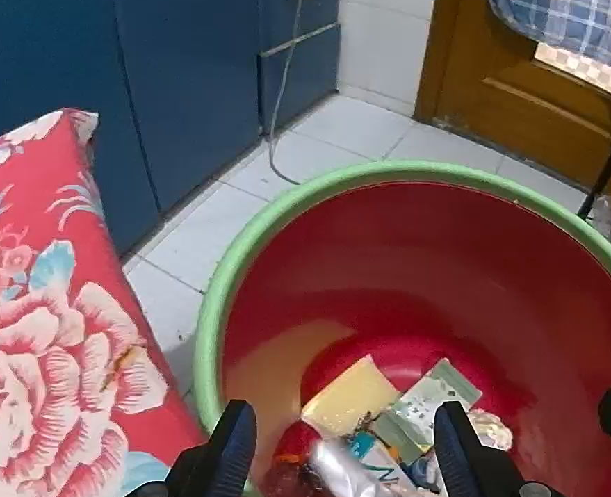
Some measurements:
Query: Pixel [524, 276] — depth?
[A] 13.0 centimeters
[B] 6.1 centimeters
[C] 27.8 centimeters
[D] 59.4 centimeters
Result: [C] 27.8 centimeters
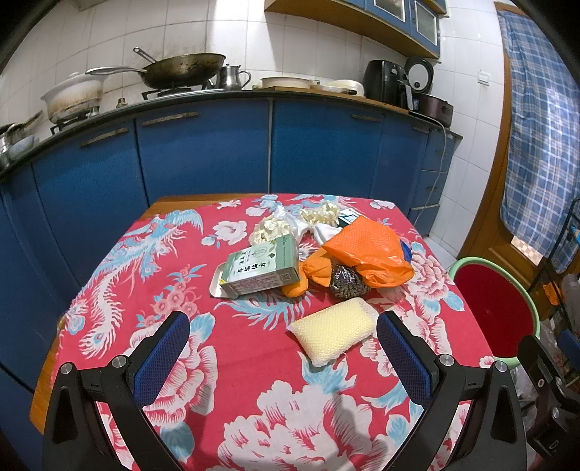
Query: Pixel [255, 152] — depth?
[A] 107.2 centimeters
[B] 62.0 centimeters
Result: [B] 62.0 centimeters
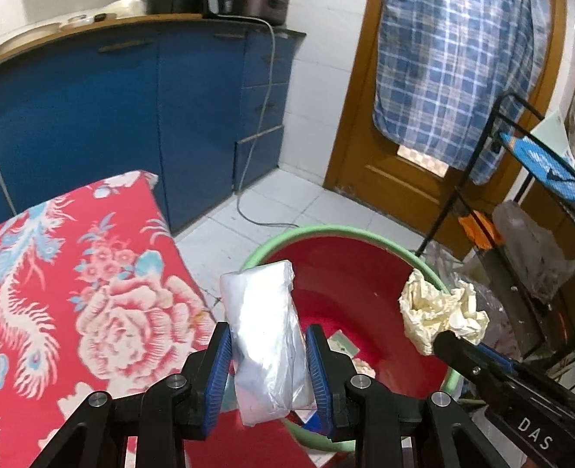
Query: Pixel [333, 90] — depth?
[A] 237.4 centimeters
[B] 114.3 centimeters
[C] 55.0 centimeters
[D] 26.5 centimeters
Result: [B] 114.3 centimeters
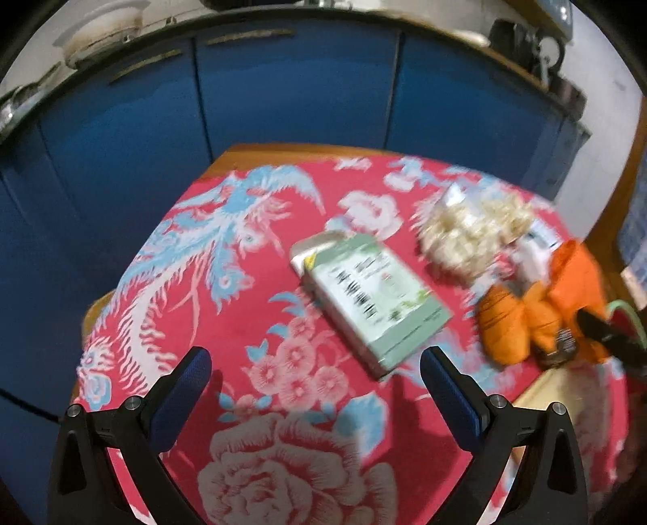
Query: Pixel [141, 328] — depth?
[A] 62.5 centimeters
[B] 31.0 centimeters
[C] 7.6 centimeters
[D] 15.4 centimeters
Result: [D] 15.4 centimeters
